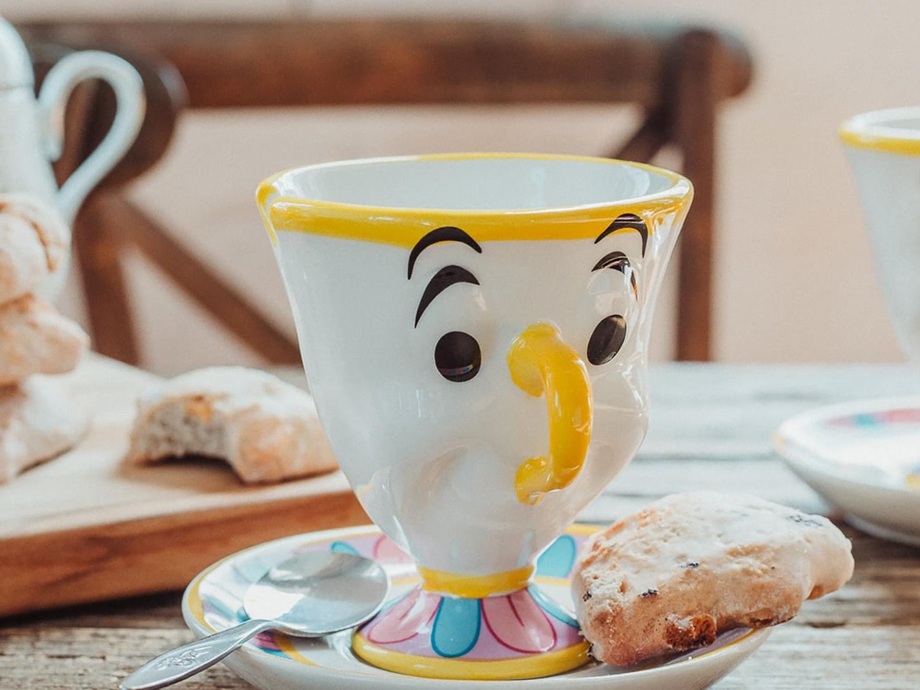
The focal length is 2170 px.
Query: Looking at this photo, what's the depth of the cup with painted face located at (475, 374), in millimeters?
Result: 488 mm
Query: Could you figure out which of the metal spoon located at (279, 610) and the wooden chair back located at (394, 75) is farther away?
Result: The wooden chair back
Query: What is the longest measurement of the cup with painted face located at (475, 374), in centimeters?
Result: 12.0 cm
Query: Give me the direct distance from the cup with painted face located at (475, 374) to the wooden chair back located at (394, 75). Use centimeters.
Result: 80.3 cm
